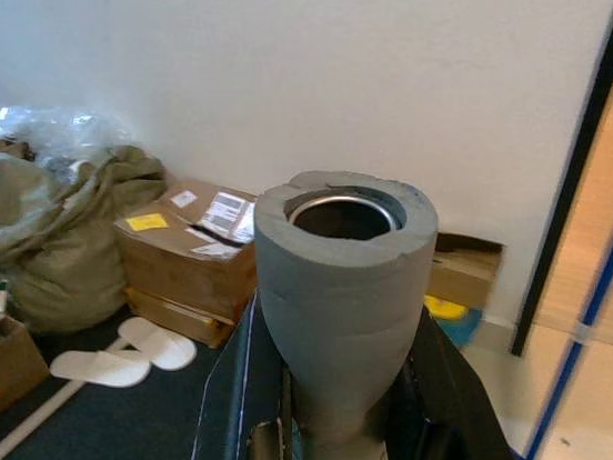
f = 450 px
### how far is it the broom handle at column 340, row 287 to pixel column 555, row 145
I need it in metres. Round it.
0.99 m

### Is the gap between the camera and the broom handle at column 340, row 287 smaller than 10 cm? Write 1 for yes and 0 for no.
1

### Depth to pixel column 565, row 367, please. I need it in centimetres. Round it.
68 cm

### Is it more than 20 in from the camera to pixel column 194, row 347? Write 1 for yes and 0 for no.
1

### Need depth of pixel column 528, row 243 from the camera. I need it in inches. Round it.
40 in

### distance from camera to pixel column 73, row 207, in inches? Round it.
46 in

